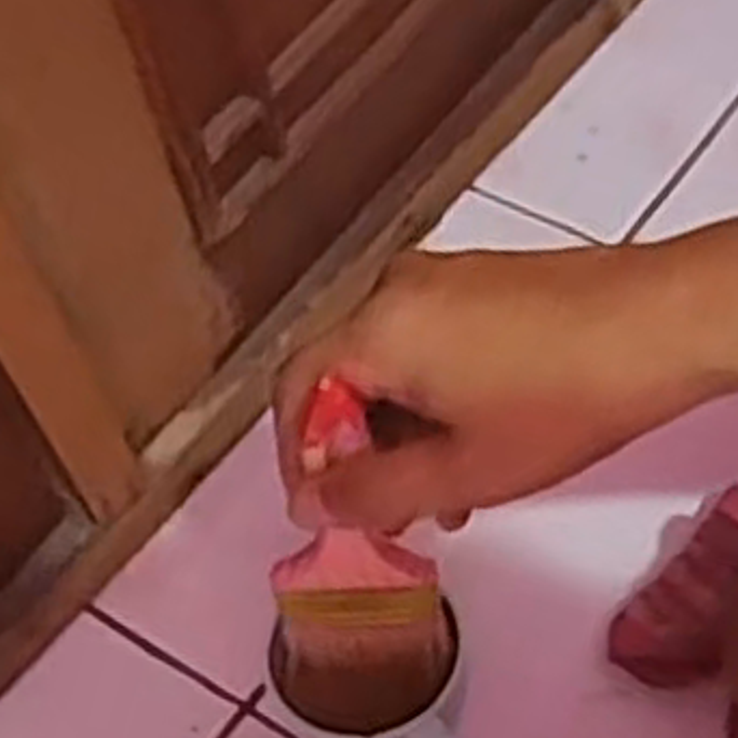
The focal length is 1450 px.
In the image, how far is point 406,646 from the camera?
1.747 feet

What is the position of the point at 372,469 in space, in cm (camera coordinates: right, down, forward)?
(0.1, 3.0, 43.2)

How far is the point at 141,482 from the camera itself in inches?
25.36

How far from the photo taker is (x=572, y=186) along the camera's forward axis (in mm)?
768

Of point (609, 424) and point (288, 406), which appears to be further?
point (288, 406)

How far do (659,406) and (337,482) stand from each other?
103mm

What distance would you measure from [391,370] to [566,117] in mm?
411

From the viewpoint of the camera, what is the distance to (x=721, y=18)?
0.813 m

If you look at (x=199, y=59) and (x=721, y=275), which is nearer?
(x=721, y=275)

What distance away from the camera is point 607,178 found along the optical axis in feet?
2.524

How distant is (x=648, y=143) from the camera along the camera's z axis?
0.779 metres

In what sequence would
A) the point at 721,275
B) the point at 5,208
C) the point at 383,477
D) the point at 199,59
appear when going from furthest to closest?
1. the point at 199,59
2. the point at 5,208
3. the point at 383,477
4. the point at 721,275

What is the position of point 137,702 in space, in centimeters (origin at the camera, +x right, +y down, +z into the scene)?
(-10.0, 14.4, 62.6)

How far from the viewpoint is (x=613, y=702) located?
0.591 metres

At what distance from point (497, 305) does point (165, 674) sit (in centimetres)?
29.8

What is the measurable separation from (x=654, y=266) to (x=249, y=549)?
321 millimetres

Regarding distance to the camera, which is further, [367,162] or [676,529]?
[367,162]

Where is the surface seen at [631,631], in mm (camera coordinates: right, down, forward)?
(109, 108, 590)

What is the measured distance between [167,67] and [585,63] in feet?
1.004

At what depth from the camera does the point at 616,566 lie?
62.9 centimetres

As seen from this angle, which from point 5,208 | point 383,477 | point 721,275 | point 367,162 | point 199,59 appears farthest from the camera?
point 367,162

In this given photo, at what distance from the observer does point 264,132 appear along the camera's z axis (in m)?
0.635

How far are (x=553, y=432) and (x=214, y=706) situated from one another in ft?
0.911
